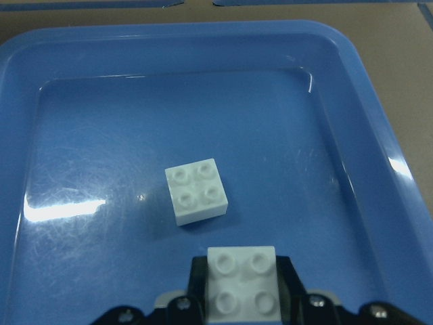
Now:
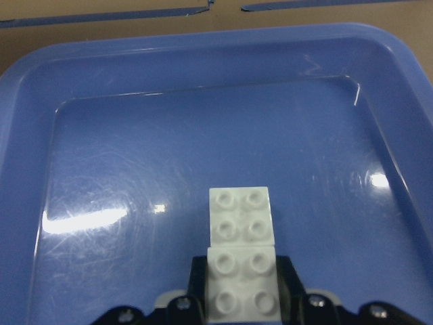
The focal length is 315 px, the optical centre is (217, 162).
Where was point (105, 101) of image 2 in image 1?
[86, 82]
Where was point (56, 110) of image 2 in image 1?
[40, 88]
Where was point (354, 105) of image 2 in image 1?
[306, 93]
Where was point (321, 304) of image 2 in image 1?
on the gripper
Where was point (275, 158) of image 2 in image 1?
[234, 136]
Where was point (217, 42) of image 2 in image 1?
[187, 32]
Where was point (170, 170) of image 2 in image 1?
[142, 144]
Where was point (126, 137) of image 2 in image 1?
[103, 114]
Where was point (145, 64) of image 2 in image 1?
[122, 50]
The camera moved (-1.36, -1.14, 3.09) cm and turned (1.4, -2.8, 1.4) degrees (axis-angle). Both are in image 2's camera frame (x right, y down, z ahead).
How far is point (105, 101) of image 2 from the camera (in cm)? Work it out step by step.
Match in image 1: (86, 82)
Lens distortion: small
Without the rotation = (86, 82) rotated by (-1.4, 2.8, -1.4) degrees = (103, 95)
Disparity in y = 95 - 101 = -6 px, too small to triangulate
Depth by eye ~ 22.2 cm
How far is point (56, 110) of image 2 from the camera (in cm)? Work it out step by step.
Match in image 1: (40, 88)
Lens distortion: small
Without the rotation = (40, 88) rotated by (-1.4, 2.8, -1.4) degrees = (59, 102)
Disparity in y = 102 - 110 = -8 px, too small to triangulate
Depth by eye ~ 21.7 cm
